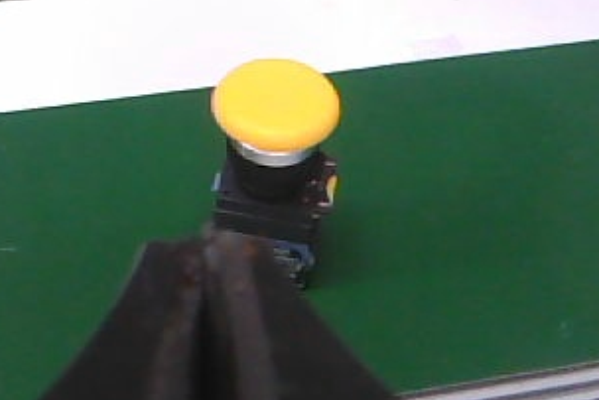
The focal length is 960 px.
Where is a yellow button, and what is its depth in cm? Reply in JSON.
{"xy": [270, 105], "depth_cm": 28.1}
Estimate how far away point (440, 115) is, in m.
0.393
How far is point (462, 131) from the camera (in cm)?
38.6
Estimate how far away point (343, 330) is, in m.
0.317
